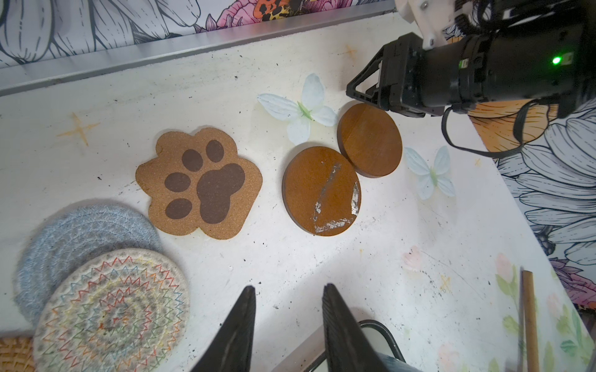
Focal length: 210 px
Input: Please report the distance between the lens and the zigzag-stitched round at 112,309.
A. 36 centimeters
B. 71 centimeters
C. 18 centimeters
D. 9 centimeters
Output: C. 18 centimeters
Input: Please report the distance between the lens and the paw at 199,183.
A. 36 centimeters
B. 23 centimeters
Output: B. 23 centimeters
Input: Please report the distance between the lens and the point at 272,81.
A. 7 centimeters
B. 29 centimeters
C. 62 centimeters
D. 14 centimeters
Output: B. 29 centimeters
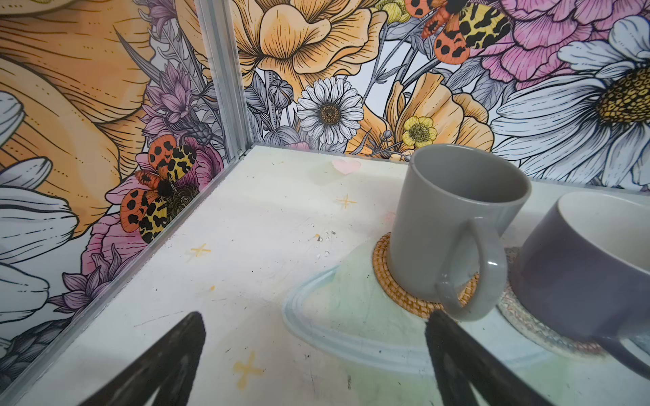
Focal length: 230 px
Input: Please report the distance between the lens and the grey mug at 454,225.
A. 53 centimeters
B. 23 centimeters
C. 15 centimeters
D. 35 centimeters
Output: C. 15 centimeters
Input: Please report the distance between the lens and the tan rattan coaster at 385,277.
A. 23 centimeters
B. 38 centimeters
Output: A. 23 centimeters
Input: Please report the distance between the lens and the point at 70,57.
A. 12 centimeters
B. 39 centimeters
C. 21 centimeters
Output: C. 21 centimeters
